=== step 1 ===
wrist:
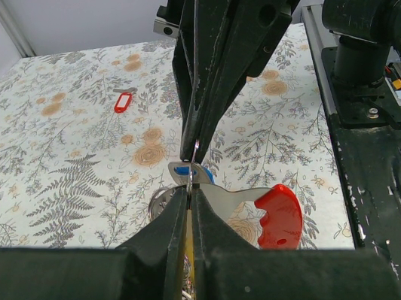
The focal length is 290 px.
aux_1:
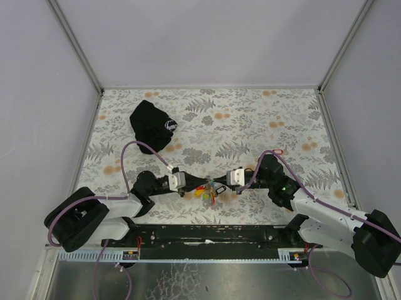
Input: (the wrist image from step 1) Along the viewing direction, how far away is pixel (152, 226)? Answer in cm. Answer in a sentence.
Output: The depth of pixel (152, 226) is 9.4 cm.
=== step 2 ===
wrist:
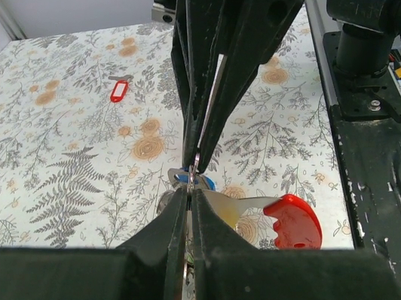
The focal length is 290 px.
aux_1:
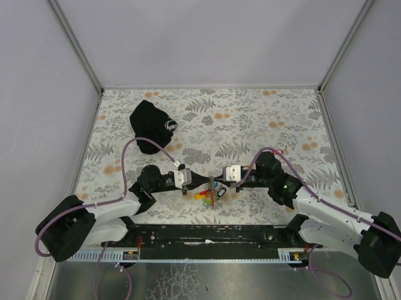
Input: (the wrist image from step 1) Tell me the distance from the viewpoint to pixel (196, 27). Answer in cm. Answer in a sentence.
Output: Along the camera's viewing axis, pixel (196, 27) is 13.9 cm out.
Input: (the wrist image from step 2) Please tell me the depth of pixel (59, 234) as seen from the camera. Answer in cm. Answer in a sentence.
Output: The depth of pixel (59, 234) is 33.0 cm.
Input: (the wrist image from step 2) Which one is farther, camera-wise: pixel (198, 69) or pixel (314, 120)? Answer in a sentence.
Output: Comparing pixel (314, 120) and pixel (198, 69), the more distant object is pixel (314, 120).
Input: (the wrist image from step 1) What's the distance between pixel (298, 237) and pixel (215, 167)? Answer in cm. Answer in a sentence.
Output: From pixel (298, 237) to pixel (215, 167) it is 18.1 cm.
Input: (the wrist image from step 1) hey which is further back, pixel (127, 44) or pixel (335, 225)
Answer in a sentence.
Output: Ranking pixel (127, 44) and pixel (335, 225) by depth, the farther comes out as pixel (127, 44).
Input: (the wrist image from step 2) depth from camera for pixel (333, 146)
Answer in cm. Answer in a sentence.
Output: The image puts pixel (333, 146) at a depth of 34.4 cm.
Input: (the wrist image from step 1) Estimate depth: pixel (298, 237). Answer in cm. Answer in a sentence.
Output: Pixel (298, 237) is at a depth of 19.2 cm.
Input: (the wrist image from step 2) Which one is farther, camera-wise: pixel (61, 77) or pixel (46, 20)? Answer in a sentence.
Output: Of pixel (61, 77) and pixel (46, 20), the one sitting further away is pixel (46, 20).
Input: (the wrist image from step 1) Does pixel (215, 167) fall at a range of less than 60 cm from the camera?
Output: Yes.
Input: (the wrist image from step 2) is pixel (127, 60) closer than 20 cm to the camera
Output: No.
